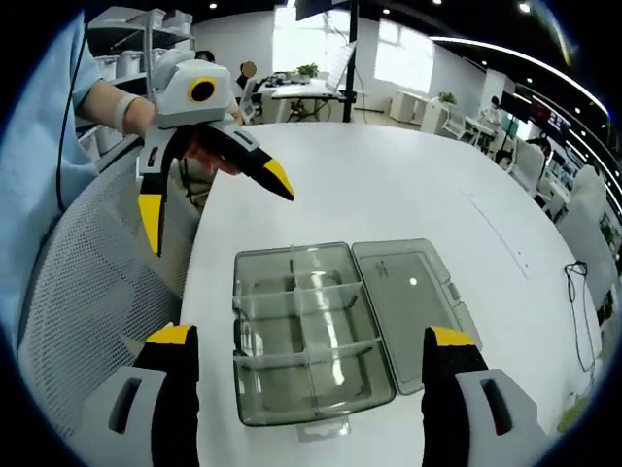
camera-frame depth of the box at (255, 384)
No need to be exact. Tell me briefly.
About 147 mm.

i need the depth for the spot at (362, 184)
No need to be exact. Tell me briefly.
Close to 375 mm.

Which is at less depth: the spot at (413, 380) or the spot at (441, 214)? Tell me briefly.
The spot at (413, 380), it seems.

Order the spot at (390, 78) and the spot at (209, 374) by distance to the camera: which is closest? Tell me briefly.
The spot at (209, 374), by the look of it.

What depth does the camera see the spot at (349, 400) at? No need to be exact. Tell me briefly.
It's about 140 mm away.

